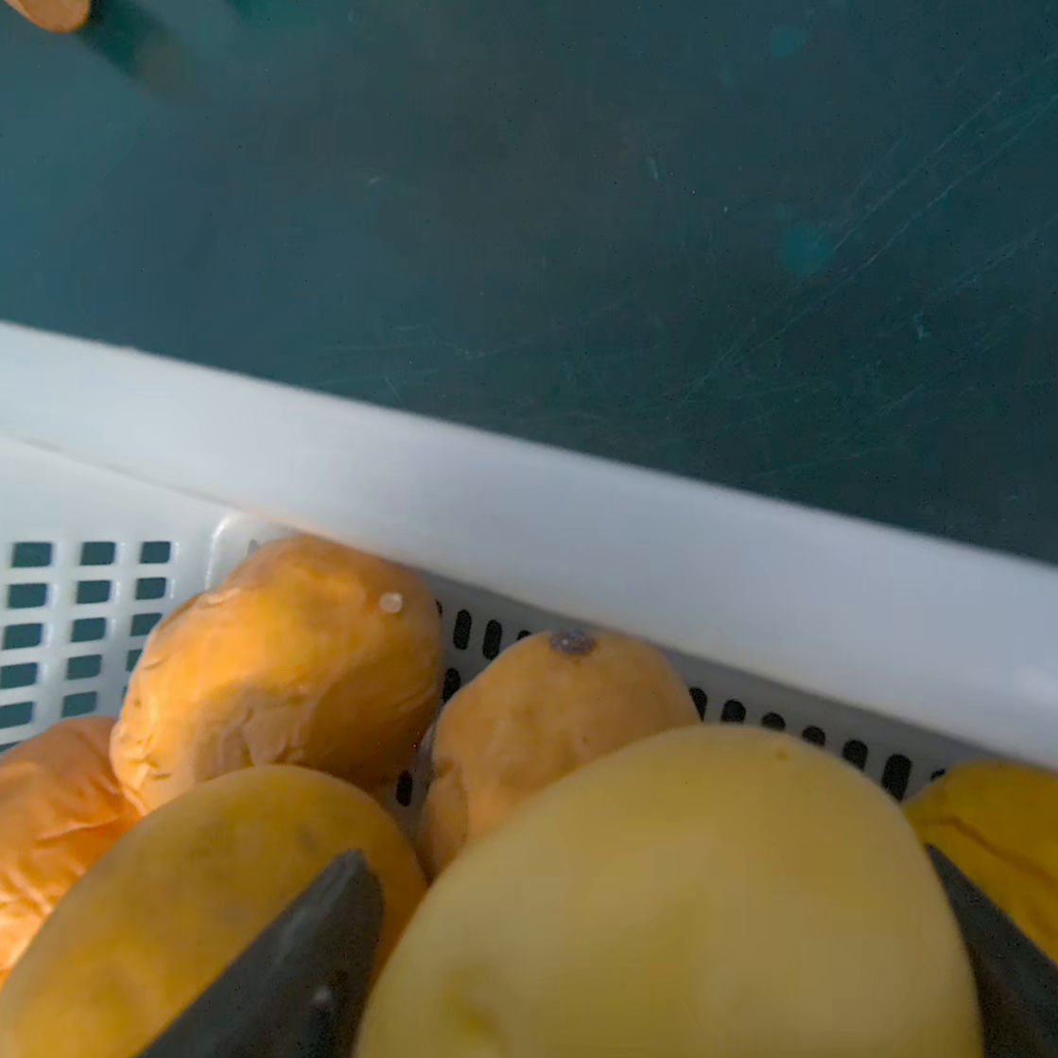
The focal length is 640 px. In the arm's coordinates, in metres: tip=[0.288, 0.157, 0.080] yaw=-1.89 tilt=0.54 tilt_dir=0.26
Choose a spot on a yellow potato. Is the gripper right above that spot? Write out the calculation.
Yellow potato: pixel (674, 932)
Going straight down, the gripper lands at: (624, 900)
Error right in the picture ≈ 0.015 m
Error up in the picture ≈ 0.015 m (measured parallel to the ground, though from here the point appears below the landing spot)
Picture right, in the arm's axes = (cos(yaw), sin(yaw)) = (cos(-1.89), sin(-1.89)) = (-0.314, -0.949)
Picture up, in the arm's axes = (-sin(yaw), cos(yaw)) = (0.949, -0.314)
Move = error right × picture right + error up × picture up = 0.015 × (-0.314, -0.949) + 0.015 × (0.949, -0.314) = (0.010, -0.019) m
New position = tip + move = (0.288, 0.157) + (0.010, -0.019) = (0.298, 0.138) m
Length of the move = √(0.010² + (-0.019)²) = 0.021 m
Lined up (within 0.02 m)? 0.021 ≥ 0.02, so no
